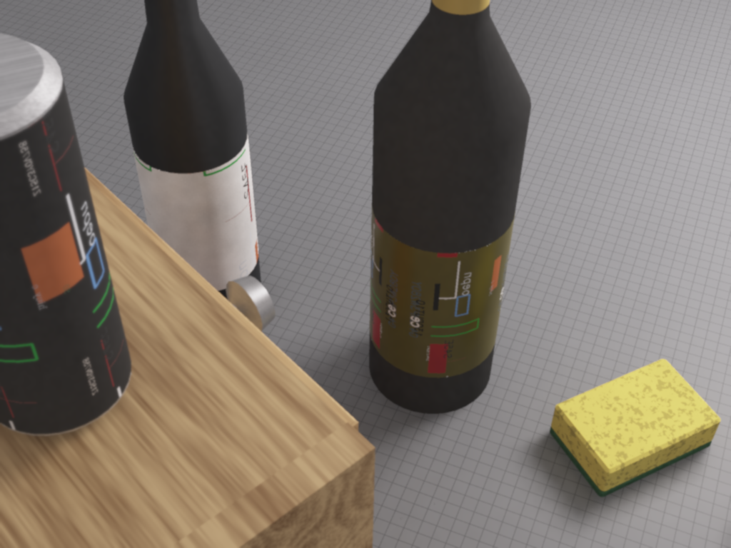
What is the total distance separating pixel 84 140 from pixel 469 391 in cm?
43.8

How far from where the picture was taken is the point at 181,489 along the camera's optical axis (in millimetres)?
342

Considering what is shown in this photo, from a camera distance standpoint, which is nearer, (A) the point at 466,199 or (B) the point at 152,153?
(A) the point at 466,199

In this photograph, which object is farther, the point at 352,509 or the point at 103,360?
the point at 352,509

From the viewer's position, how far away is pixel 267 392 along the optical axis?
1.218 feet

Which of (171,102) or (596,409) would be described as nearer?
(171,102)

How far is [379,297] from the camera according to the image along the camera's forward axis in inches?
25.69

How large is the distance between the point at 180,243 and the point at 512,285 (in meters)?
0.261

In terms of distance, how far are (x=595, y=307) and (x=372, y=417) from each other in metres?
0.200

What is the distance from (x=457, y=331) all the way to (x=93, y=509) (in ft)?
1.128

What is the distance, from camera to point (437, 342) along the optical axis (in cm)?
64.9

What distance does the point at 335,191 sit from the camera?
0.867 metres

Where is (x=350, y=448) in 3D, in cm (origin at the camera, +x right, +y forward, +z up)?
(-0.5, 35.4, -6.1)

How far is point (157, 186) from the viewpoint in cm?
66.3

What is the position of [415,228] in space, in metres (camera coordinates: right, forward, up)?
(0.029, 0.585, 0.026)

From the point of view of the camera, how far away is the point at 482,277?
617 mm

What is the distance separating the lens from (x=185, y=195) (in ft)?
2.173
